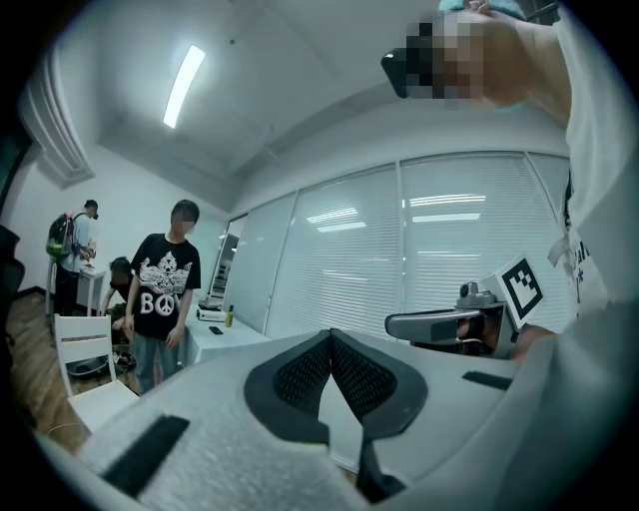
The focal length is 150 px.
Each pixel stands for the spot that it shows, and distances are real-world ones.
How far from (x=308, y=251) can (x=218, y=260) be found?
215.7 cm

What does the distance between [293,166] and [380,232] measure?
5.335 ft

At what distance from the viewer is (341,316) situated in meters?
0.922

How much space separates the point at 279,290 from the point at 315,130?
220.8 centimetres

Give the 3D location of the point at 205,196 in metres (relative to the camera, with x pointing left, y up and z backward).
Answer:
(2.156, 1.080, -2.270)

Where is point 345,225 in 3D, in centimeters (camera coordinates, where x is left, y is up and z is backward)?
(-17.1, 22.6, -112.4)

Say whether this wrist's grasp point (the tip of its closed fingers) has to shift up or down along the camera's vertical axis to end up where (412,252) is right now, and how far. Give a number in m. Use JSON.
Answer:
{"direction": "up", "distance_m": 0.071}

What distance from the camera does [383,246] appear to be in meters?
0.919

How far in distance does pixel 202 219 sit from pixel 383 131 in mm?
2998

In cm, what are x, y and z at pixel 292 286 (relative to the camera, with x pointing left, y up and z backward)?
(25.6, -26.4, -122.3)

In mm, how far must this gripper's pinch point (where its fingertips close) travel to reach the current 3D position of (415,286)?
829

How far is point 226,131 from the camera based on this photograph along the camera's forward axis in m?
1.764

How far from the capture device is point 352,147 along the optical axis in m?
1.369

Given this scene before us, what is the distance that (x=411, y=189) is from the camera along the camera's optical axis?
3.012 feet

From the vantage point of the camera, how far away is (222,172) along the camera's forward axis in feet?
8.136

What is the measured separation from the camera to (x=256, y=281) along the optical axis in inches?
59.69

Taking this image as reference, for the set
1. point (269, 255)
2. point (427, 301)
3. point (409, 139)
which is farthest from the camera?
point (269, 255)

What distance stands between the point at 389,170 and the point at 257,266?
1.581m

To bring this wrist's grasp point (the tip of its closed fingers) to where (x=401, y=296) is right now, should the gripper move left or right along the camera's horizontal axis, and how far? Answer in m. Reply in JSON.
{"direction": "right", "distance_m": 0.427}

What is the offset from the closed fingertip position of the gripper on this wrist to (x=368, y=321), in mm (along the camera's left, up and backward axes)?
(-258, -337, -715)

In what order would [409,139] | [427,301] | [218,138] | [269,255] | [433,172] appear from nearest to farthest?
[427,301], [433,172], [409,139], [269,255], [218,138]

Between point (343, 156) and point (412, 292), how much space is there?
141.2 centimetres

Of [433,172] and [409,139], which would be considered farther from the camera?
[409,139]

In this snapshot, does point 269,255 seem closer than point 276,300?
No

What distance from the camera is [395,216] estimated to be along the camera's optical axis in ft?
3.047

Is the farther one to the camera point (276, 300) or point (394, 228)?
point (276, 300)

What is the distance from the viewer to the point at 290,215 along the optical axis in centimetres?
154.3
